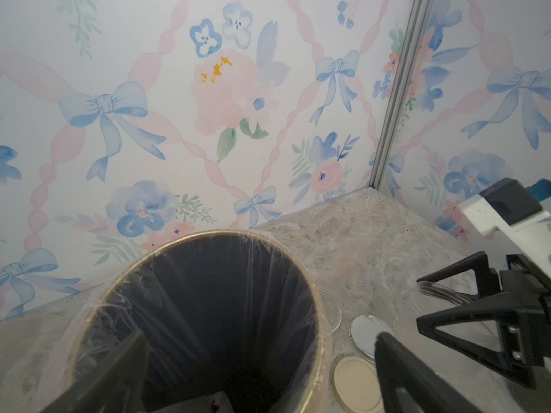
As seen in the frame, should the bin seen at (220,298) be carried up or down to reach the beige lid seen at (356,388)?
down

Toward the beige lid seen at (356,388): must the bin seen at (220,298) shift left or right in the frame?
right

